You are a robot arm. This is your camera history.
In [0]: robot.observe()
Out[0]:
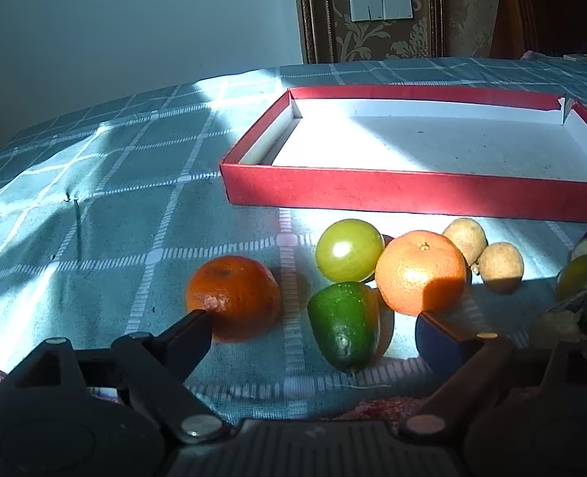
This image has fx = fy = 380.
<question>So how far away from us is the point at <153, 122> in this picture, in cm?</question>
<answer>About 48 cm from the camera.</answer>
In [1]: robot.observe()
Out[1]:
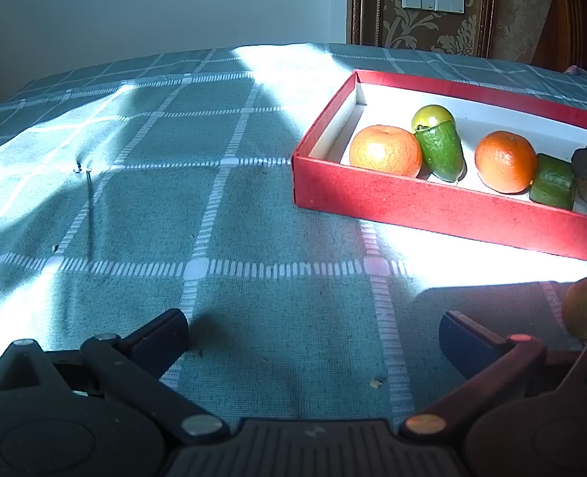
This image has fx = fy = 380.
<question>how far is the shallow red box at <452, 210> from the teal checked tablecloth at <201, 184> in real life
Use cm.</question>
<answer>I get 16 cm.</answer>
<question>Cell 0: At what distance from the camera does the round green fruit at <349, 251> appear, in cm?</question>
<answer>Estimated at 19 cm.</answer>
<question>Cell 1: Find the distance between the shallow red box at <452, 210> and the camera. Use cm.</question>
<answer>Close to 19 cm.</answer>
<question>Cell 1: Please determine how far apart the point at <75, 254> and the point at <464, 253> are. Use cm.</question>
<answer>The distance is about 22 cm.</answer>
